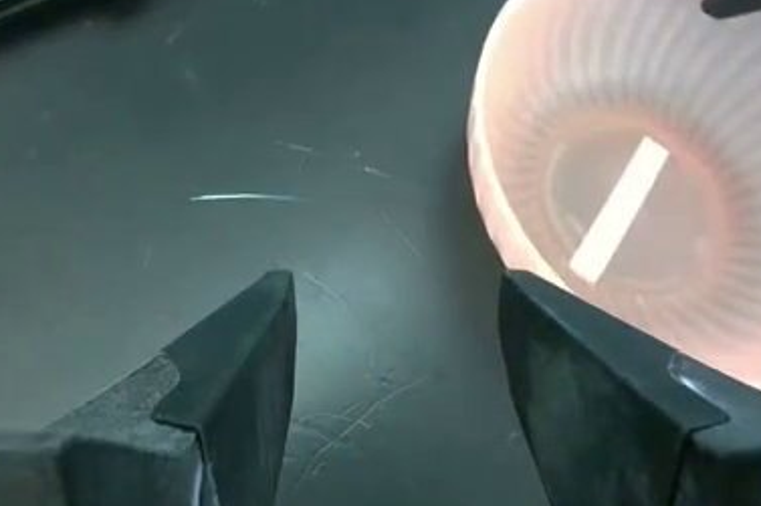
### To grab the pink bowl @ column 705, row 184, do I steer left or right?
right

### How much farther forward along the tool axis is the pink bowl @ column 705, row 184 than the fingertips (cm)?
17.6

